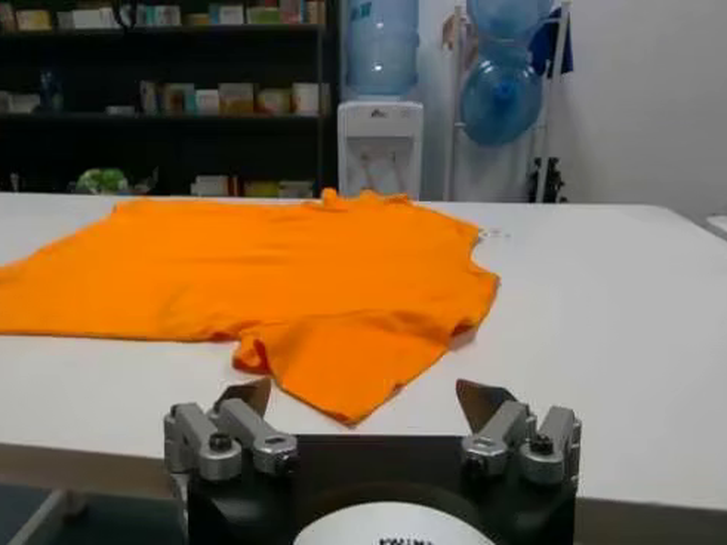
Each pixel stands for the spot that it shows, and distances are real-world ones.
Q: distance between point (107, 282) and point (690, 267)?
About 0.644 m, straight-line.
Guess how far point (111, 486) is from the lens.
Maybe 0.287 m.
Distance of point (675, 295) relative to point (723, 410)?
About 0.190 m.
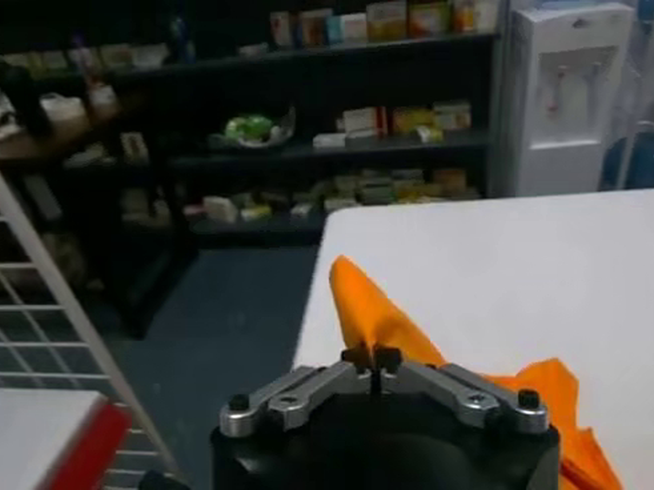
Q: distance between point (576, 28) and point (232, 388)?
About 1.588 m, straight-line.
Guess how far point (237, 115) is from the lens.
Maybe 2.011 m.
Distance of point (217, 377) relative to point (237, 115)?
About 1.156 m.
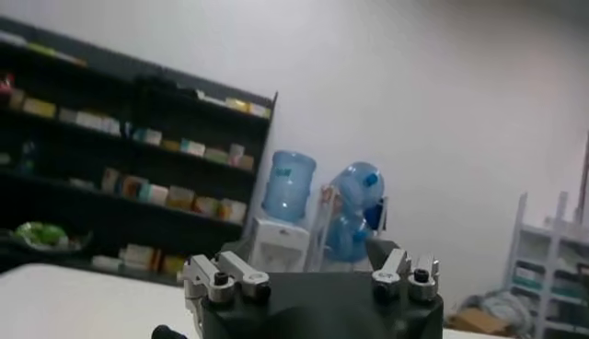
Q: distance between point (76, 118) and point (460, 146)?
About 2.615 m, straight-line.
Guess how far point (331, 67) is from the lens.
Maybe 2.158 m.
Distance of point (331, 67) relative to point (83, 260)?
About 1.922 m.
